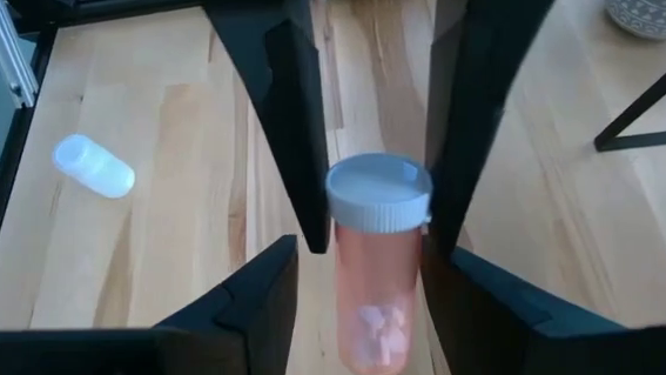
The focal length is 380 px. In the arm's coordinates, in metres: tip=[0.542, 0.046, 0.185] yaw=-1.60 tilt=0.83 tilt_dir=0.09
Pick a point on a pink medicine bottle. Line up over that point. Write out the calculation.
Pink medicine bottle: at (377, 289)
Where the gripper would land: (365, 248)
Gap right in the picture ≈ 0.002 m
Gap up in the picture ≈ -0.014 m
Picture right, in the arm's axes = (cos(yaw), sin(yaw)) = (cos(-1.60), sin(-1.60)) = (-0.029, -1.000)
Picture up, in the arm's axes = (-sin(yaw), cos(yaw)) = (1.000, -0.029)
Move = gap right · picture right + gap up · picture up = 0.002 · (-0.029, -1.000) + (-0.014) · (1.000, -0.029) = (-0.014, -0.002) m
Target = tip + move = (0.542, 0.046) + (-0.014, -0.002) = (0.528, 0.044) m
Length of the move = √((-0.014)² + (-0.002)²) = 0.014 m
Lined up already (within 0.02 m)? 0.014 < 0.02, so yes
